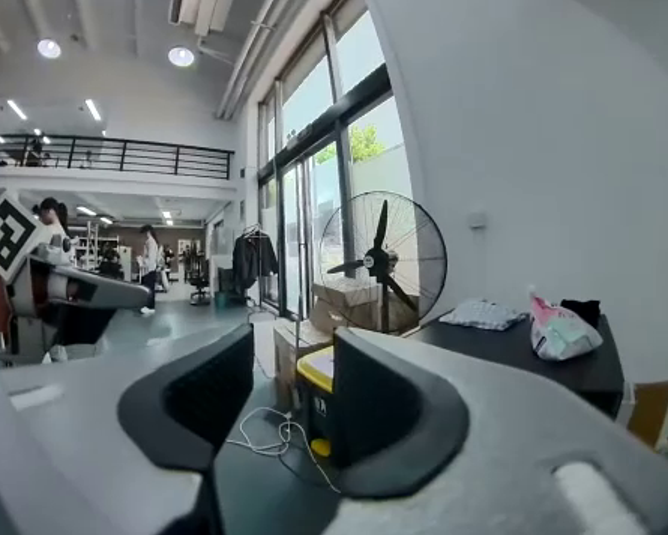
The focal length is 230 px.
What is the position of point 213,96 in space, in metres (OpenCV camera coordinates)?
(-2.674, -3.830, 3.759)

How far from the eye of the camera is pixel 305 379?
1131mm

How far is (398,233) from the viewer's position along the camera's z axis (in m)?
1.24

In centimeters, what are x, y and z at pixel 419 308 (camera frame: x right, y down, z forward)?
(43.0, 21.4, 116.0)

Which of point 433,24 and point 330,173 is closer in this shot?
point 433,24

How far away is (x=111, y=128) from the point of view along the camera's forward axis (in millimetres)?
2692

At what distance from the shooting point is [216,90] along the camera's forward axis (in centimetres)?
374.8

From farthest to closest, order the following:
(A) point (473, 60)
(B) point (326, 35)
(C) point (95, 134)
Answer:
(C) point (95, 134), (B) point (326, 35), (A) point (473, 60)

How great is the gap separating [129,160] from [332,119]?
421.6 centimetres

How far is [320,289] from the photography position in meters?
1.95

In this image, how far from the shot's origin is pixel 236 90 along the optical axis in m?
3.38

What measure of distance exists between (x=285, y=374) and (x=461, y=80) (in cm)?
219.8

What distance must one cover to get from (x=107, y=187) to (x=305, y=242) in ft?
13.75

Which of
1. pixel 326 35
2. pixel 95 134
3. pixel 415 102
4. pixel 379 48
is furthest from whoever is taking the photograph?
pixel 95 134

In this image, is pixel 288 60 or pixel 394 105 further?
pixel 288 60

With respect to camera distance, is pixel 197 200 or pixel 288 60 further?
pixel 197 200

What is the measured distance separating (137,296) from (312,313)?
74.53 inches

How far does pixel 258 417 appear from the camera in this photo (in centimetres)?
139.6

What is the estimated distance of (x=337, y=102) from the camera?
1997 millimetres

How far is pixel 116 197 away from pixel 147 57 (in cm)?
314.5

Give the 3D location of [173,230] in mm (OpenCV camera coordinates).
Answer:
(-4096, -804, 4883)

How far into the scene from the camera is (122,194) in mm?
3199

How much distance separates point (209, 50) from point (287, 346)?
4.88 meters
